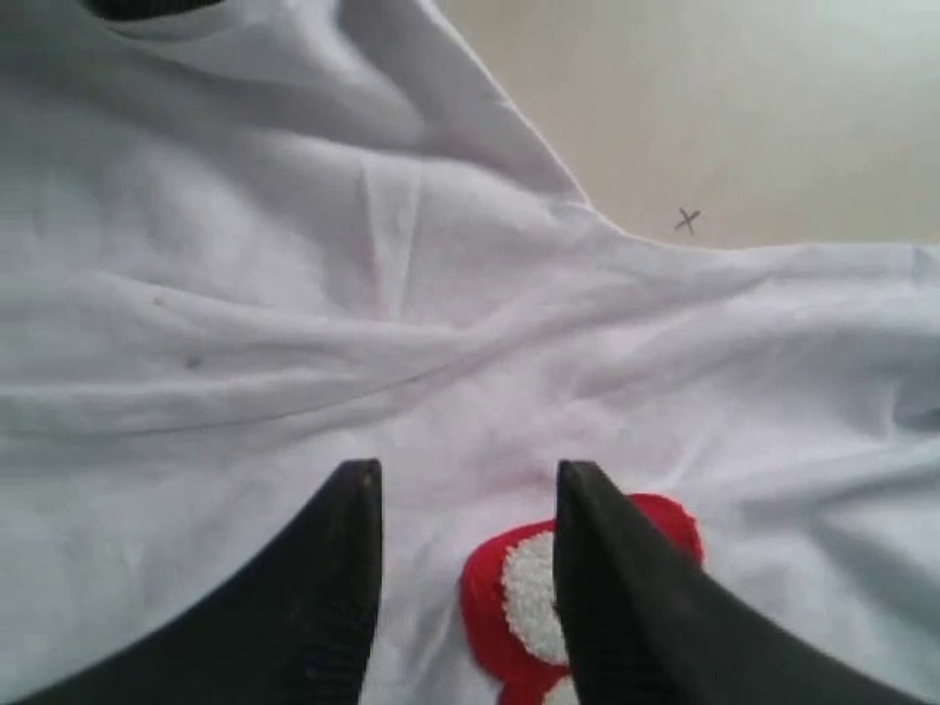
Query: How far would my fingertips travel in a straight line to get to the T-shirt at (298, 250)?
Result: Approx. 5 inches.
